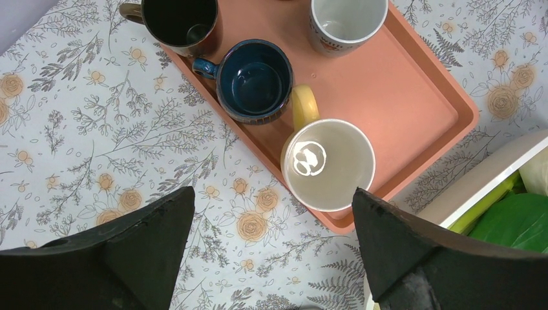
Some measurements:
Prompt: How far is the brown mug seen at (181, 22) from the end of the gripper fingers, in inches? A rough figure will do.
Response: 9 inches

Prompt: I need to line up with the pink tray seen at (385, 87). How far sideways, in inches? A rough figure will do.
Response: Right 5 inches

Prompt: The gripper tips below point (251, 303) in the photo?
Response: No

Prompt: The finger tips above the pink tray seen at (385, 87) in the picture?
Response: No

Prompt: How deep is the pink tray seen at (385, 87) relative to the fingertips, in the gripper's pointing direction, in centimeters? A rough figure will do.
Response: 20 centimeters

